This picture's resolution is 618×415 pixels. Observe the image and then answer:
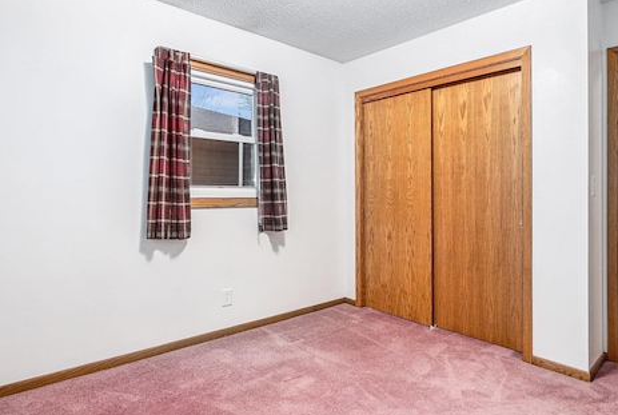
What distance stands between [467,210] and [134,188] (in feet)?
7.59

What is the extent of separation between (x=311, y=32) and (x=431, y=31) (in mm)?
939

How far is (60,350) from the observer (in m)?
2.33

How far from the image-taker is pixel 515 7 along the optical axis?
236 centimetres

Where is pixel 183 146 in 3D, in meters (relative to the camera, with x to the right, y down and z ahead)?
(-0.81, -0.41, 2.58)

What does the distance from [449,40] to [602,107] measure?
3.75 ft

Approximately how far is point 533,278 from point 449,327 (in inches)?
33.1

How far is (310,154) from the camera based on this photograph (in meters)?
3.47

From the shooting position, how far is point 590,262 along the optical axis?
2.12m

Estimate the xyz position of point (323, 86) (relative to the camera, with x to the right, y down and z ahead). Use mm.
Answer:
(151, -1149, 3570)

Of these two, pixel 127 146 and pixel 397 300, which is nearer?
pixel 127 146

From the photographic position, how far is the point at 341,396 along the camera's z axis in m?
2.04

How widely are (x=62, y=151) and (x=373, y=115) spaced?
7.83 feet

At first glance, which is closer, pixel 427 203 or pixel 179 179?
pixel 179 179

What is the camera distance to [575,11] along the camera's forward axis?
2.07 m

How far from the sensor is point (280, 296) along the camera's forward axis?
3.29 m

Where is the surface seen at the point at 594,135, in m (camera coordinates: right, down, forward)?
(1.71, -0.43, 2.13)

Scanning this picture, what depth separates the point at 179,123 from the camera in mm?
2567

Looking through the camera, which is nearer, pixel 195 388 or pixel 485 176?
pixel 195 388

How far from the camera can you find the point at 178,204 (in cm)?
256

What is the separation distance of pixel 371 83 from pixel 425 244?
5.04 feet
